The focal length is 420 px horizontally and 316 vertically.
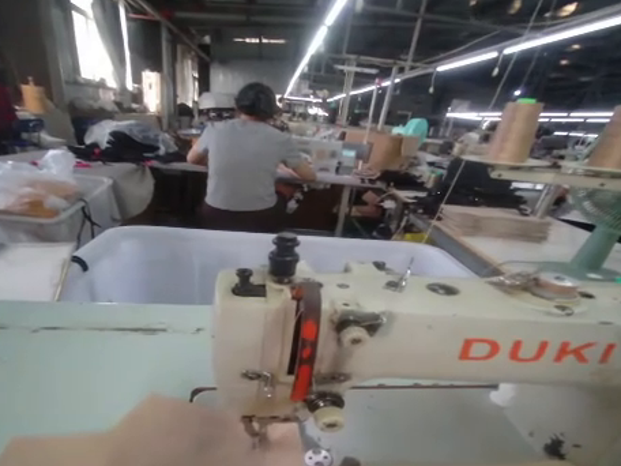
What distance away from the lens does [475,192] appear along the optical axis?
1.607m

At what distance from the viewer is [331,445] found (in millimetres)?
341

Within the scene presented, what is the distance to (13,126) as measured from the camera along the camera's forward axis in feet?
11.909

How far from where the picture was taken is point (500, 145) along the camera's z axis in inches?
25.29

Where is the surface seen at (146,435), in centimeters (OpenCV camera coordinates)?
(-14.4, 23.3, 33.1)

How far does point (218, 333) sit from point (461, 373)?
160 millimetres

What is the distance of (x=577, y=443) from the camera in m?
0.331

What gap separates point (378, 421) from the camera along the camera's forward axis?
38.0 centimetres

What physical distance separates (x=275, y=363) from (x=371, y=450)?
196 millimetres

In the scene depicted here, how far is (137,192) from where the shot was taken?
1853mm

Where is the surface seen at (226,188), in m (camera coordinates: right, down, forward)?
(-0.354, -0.234, 1.832)

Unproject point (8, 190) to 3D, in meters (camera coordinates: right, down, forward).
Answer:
(-0.899, -0.161, 1.301)

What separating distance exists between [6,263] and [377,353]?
813mm

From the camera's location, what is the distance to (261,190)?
185.5 cm

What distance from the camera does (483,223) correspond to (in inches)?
55.94
